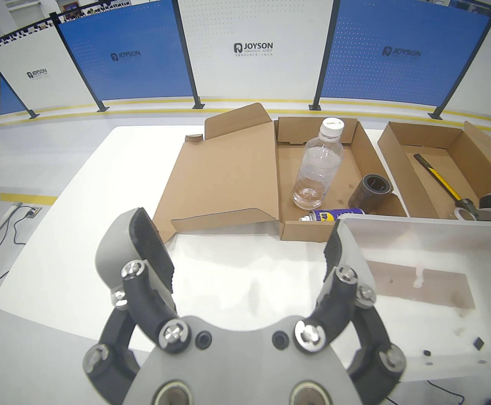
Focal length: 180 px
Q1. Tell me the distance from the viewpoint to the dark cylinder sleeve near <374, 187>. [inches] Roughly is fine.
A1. 14 in.

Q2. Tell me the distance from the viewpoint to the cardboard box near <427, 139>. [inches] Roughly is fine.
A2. 18 in.

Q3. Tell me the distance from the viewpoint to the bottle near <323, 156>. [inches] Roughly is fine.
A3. 11 in.

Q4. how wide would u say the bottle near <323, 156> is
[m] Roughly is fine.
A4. 0.06 m.

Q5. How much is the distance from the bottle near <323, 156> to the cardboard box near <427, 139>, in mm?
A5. 434 mm.

